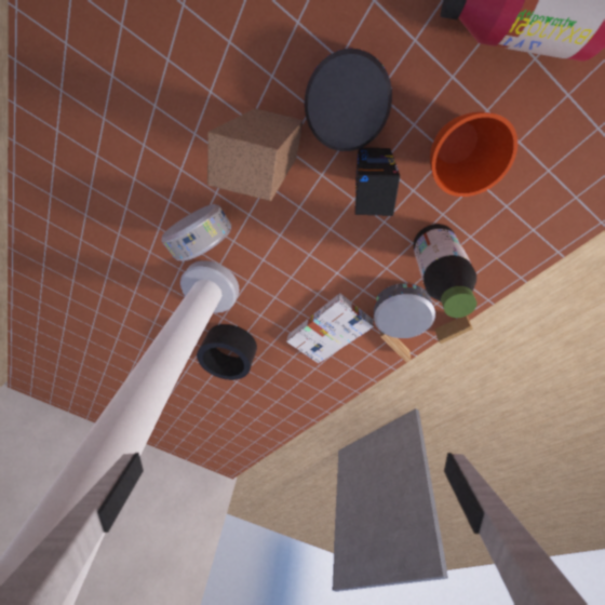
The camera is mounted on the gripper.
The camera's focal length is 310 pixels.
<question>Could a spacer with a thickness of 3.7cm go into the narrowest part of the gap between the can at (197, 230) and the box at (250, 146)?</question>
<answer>Yes</answer>
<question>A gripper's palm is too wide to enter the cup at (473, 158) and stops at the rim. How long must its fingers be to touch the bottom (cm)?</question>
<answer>6.2cm</answer>
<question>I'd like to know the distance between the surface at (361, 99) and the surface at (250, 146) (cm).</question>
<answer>13.6cm</answer>
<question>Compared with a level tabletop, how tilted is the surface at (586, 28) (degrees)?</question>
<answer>22°</answer>
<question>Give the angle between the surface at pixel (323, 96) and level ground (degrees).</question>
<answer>0°</answer>
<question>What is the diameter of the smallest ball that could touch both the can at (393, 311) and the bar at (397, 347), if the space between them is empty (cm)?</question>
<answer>0.6cm</answer>
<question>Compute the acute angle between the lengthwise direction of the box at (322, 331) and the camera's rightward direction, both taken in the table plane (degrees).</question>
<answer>50°</answer>
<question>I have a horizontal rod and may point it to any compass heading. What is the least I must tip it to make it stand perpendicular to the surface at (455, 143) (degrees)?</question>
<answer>90°</answer>
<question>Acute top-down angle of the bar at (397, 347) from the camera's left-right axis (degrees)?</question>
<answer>47°</answer>
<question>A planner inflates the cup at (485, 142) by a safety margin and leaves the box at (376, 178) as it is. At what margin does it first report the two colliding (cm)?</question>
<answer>3.4cm</answer>
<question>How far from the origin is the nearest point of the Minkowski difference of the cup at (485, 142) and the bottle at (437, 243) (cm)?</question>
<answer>5.7cm</answer>
